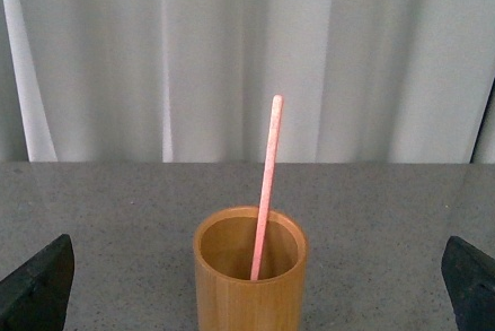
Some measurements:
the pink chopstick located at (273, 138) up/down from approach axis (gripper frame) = 3.8 in down.
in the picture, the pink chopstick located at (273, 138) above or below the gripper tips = Above.
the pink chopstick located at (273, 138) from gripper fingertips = 9.9 in.
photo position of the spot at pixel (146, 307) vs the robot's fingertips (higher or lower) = Lower.
